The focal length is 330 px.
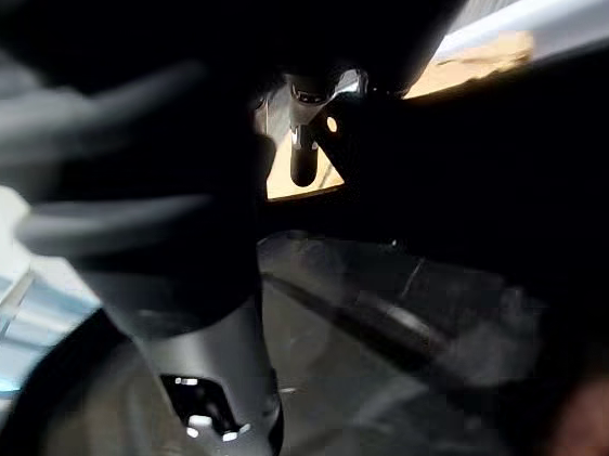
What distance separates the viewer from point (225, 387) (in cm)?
8.1

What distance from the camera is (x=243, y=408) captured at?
0.087 meters

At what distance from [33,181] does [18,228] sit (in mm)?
19

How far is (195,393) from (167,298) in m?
0.030

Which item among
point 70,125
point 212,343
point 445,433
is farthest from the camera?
point 445,433

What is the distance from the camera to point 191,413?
0.081 meters

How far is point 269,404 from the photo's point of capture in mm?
95

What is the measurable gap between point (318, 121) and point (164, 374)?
0.391ft

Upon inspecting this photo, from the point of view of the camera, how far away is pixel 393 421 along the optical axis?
0.114 metres

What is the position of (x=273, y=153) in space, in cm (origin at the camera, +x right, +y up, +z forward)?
(-0.8, 1.9, 8.1)

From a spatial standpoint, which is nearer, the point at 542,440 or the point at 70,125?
the point at 70,125

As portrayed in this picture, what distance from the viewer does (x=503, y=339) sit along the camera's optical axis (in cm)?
11.3

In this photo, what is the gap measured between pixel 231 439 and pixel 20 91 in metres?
0.093

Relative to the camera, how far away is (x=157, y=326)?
65 millimetres

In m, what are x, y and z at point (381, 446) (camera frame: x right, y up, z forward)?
(0.026, -0.073, 0.109)

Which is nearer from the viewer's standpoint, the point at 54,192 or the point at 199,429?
the point at 54,192

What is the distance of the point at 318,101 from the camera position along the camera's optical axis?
0.396 feet

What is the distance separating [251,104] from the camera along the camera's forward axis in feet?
0.197

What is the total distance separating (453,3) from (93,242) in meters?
0.089

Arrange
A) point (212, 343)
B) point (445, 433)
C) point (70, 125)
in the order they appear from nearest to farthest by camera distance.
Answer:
point (70, 125) → point (212, 343) → point (445, 433)

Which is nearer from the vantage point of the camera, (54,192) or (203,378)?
(54,192)

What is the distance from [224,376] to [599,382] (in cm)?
9.9

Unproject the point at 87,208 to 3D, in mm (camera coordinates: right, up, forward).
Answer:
(-35, 3, 50)
